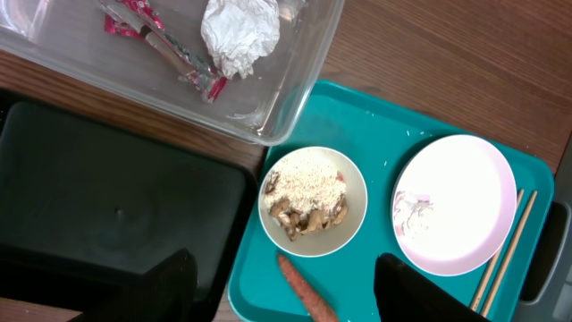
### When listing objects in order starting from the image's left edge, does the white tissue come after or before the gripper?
before

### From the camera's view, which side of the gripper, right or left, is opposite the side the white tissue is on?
right

